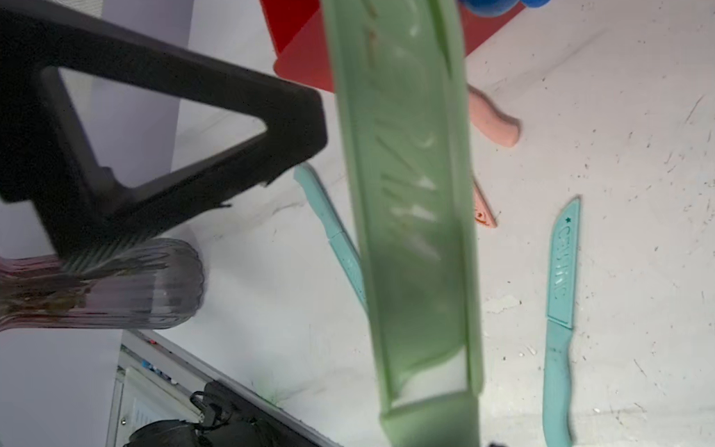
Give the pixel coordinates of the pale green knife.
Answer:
(399, 148)

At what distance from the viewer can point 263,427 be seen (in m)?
0.524

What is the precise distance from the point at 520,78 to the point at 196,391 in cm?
51.8

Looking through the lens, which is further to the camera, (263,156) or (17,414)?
(17,414)

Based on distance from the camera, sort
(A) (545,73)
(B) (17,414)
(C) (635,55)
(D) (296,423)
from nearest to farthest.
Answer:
(C) (635,55)
(A) (545,73)
(D) (296,423)
(B) (17,414)

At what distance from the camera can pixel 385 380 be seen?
3.75 inches

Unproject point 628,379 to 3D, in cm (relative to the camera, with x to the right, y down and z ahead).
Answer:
(18.5, 9.9, 29.3)

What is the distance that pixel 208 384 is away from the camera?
0.597 m

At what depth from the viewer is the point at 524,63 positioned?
349mm

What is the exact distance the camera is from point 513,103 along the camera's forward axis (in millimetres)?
355

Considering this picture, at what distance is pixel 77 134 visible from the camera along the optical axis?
0.467ft

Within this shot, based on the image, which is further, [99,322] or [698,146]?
[99,322]

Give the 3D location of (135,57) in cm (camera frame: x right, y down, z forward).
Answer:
(-5.4, -3.9, 12.7)

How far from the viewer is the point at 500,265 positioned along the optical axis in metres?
0.358

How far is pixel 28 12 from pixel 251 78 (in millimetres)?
50

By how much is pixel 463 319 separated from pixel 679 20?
303 mm

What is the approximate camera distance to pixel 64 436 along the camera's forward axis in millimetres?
721

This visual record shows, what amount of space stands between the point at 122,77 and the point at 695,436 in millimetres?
343
